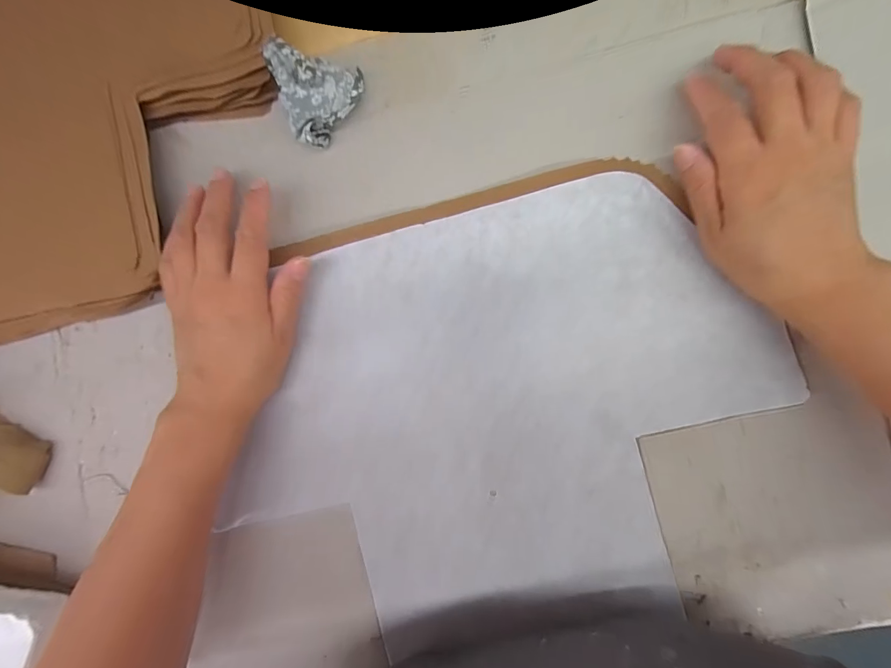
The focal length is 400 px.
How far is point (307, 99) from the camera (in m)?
0.241
